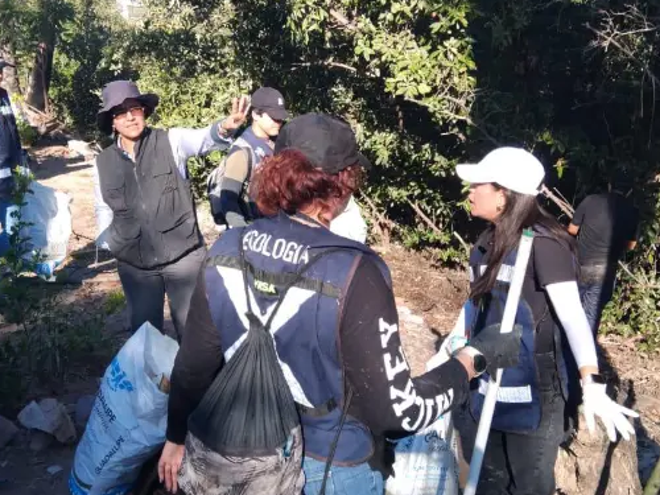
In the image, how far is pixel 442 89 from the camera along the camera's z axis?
605cm

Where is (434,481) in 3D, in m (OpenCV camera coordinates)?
(0.39, 0.87, 2.74)

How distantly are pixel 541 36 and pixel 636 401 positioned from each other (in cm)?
298

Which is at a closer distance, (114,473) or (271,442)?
(271,442)

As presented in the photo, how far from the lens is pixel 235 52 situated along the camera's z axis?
8.03 metres

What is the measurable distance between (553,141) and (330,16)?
2.15 m

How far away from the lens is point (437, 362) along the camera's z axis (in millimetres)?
2744

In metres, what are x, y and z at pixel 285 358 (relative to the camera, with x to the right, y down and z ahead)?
(-0.11, 0.27, 1.80)

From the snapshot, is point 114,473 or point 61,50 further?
point 61,50

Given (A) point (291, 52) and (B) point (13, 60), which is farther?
(B) point (13, 60)

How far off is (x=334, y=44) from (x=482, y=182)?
472cm

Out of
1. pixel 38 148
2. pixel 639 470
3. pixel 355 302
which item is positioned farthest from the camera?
pixel 38 148

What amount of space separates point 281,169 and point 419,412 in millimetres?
690

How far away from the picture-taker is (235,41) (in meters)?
8.00

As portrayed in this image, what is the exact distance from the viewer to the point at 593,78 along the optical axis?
618 cm

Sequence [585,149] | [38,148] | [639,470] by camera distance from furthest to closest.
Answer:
[38,148] → [585,149] → [639,470]

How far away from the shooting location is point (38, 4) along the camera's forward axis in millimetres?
13258

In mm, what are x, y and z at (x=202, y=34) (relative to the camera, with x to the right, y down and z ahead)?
(-1489, -2482, 8424)

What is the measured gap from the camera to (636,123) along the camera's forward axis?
5.82m

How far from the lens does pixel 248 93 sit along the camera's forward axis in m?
7.98

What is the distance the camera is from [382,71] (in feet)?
22.0

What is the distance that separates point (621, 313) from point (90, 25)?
11799 mm

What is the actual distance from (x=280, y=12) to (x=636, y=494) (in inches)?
217
